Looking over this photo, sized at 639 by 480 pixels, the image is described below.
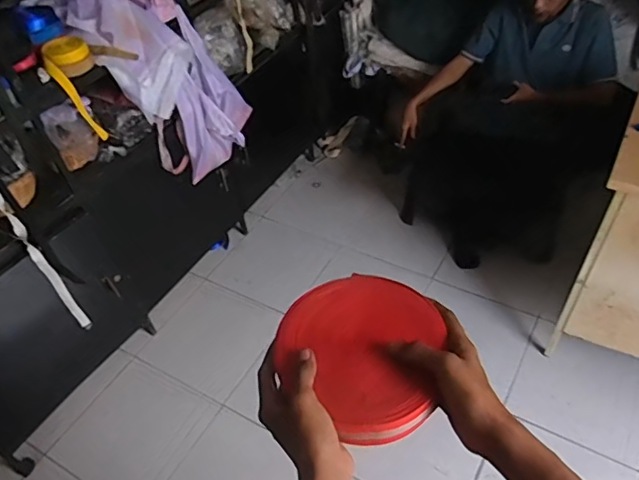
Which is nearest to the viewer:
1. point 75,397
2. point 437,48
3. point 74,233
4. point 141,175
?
point 74,233

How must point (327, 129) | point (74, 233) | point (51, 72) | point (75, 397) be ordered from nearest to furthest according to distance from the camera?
point (51, 72)
point (74, 233)
point (75, 397)
point (327, 129)

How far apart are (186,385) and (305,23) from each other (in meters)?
1.398

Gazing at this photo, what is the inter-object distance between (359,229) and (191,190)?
0.704 metres

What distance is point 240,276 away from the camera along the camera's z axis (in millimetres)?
2008

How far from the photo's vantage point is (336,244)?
2.058m

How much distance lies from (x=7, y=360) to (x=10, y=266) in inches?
12.13

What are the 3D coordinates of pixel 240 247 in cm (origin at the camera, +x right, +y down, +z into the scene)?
(-31.7, 3.5, 210.5)

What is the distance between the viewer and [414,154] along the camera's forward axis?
7.115 ft

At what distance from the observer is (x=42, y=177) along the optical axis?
1.336 m

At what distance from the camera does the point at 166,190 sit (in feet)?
5.494

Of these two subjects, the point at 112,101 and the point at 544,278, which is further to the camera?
the point at 544,278

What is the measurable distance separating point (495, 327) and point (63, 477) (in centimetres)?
144.1

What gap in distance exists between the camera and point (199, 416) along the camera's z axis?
5.295ft

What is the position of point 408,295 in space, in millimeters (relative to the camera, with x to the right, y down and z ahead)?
(94, 59, 539)

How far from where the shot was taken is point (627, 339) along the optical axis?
1419 mm

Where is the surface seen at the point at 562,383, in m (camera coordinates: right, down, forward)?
(0.770, 0.457, 1.593)

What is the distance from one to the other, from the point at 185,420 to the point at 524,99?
1.608 metres

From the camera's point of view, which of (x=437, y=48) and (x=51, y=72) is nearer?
(x=51, y=72)

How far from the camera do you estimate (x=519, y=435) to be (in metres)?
0.405

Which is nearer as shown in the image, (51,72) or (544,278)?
(51,72)

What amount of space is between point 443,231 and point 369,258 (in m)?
0.323

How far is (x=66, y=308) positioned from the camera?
1473mm
